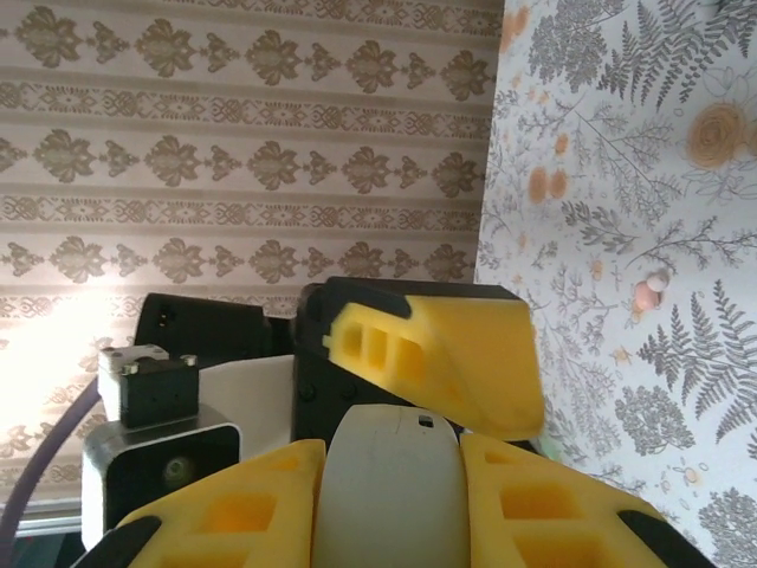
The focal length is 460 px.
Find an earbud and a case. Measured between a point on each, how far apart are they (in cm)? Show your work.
Earbud: pixel (651, 290), depth ~ 33.2 cm
Case: pixel (385, 486), depth ~ 7.4 cm
Offset in the image plane ~ 19.7 cm
Depth offset = 33.2 - 7.4 = 25.8 cm
Straight-line distance = sqrt(offset in the image plane**2 + depth offset**2) = sqrt(19.7**2 + 25.8**2) = 32.5 cm
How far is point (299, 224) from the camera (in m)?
0.69
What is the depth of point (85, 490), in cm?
13.4
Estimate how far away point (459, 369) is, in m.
0.11
